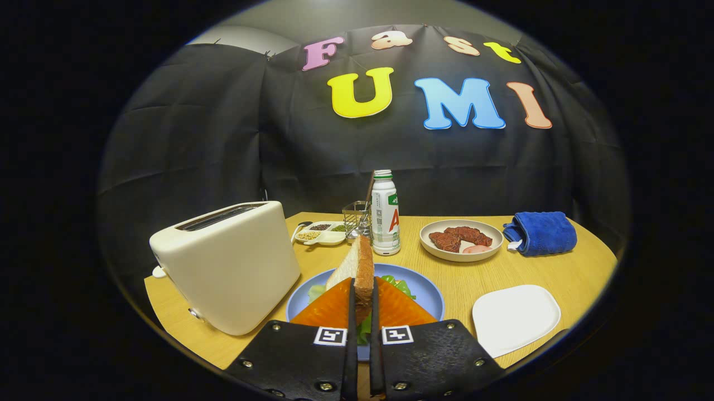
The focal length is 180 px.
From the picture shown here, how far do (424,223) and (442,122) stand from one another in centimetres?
44.2

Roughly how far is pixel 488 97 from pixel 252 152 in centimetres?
114.2

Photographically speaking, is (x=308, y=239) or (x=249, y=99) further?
(x=249, y=99)

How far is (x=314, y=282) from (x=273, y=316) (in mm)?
96

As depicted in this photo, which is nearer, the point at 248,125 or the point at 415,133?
the point at 415,133

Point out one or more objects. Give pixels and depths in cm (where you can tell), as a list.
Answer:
- blue plate (424, 289): 21.6 cm
- empty white tray (516, 317)
- wooden table (580, 273)
- wire holder (357, 220)
- folded blue towel (541, 233)
- white bottle (385, 214): 35.6 cm

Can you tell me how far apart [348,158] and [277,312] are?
2.120 feet

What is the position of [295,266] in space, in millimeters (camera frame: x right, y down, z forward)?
(-114, 124, 274)

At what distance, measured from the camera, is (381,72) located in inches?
22.91

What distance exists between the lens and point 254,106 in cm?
68.7

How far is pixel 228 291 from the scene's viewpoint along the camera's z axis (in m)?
0.130

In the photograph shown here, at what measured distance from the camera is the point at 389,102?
0.613m

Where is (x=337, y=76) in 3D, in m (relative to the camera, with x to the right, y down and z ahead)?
(-0.120, -0.694, 0.639)

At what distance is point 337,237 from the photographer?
46.9 centimetres

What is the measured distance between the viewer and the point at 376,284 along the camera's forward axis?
120mm

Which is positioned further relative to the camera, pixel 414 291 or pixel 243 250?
pixel 414 291

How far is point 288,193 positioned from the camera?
816mm

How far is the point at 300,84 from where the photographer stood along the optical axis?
67.8 cm
